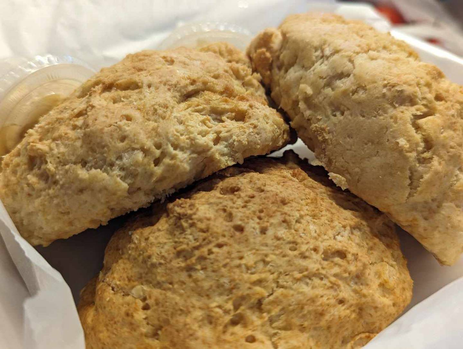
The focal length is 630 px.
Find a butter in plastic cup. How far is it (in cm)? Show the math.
Location: (206, 35)
Opposite edges: (158, 45), (250, 33)
Apparent size = sqrt((250 - 158)^2 + (45 - 33)^2) = 93 px
Real size: about 6.0 cm
Depth = focal length * real size / apparent size = 630 * 6.0 / 93 = 40.6 cm
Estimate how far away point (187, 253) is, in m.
0.296
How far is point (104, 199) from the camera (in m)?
0.296
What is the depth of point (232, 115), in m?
0.309
